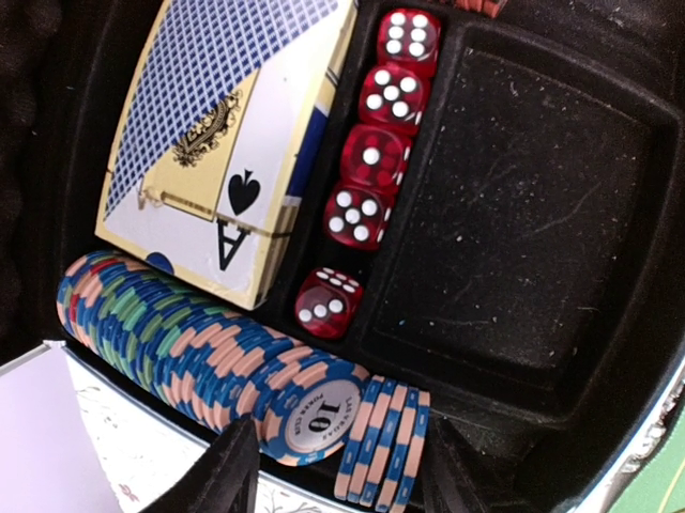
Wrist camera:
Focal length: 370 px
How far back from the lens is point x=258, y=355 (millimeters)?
95 mm

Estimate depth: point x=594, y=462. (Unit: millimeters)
73 mm

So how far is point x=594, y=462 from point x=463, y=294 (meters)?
0.065 m

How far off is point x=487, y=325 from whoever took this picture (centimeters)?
10.5 cm

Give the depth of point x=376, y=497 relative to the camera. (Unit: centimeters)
7.9 cm

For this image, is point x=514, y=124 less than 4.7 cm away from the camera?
Nope

